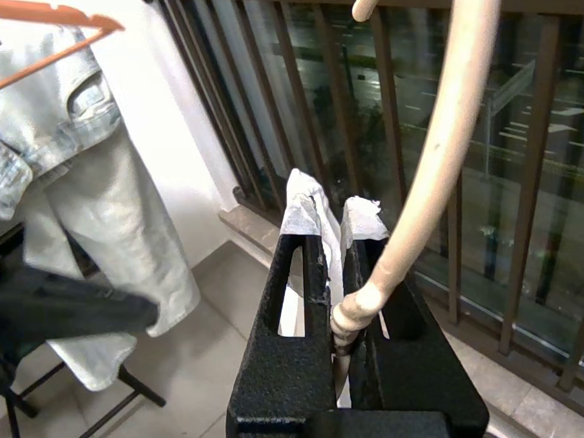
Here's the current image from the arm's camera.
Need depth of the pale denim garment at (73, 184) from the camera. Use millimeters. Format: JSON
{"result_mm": 860}
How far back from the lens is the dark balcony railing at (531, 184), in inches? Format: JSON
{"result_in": 24.8}
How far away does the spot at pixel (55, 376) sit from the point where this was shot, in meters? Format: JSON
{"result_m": 1.720}
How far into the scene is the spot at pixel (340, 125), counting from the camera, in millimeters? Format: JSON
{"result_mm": 885}
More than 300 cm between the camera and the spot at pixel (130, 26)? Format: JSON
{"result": false}
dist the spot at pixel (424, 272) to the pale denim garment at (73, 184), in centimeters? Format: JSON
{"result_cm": 83.6}
